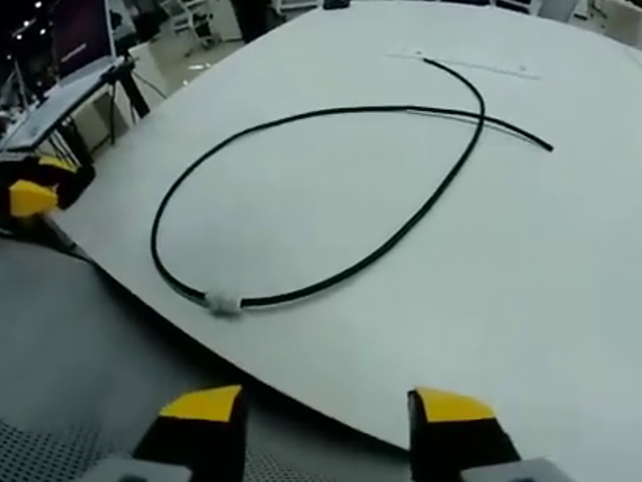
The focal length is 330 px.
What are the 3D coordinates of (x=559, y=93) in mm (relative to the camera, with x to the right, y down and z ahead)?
(375, -239, 384)

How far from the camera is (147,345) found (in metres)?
0.26

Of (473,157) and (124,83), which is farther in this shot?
(124,83)

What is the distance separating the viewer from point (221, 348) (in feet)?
0.80

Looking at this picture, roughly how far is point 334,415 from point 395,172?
9.36 inches

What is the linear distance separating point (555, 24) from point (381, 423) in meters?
1.12

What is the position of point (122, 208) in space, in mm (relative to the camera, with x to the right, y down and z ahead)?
(-279, -46, 405)

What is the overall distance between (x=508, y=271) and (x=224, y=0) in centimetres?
446.9

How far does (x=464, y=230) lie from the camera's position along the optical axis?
10.47 inches

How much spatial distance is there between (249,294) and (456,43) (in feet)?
2.08

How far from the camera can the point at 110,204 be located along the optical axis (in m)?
0.42

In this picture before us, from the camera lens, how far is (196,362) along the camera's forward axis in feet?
0.82

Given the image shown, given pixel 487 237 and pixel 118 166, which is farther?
pixel 118 166

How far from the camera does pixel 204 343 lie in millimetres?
249

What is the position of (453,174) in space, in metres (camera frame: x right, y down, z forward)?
(0.131, -0.067, 0.307)

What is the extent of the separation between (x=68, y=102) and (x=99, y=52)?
0.442 ft

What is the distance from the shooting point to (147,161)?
472mm

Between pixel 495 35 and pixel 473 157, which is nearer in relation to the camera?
pixel 473 157

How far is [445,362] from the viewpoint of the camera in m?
0.20

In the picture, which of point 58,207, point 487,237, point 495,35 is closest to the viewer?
point 487,237

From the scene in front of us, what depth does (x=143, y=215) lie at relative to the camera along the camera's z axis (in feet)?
1.25

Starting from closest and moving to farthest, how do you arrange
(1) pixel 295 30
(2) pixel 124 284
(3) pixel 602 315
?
(3) pixel 602 315 < (2) pixel 124 284 < (1) pixel 295 30

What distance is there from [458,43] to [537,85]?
225 millimetres
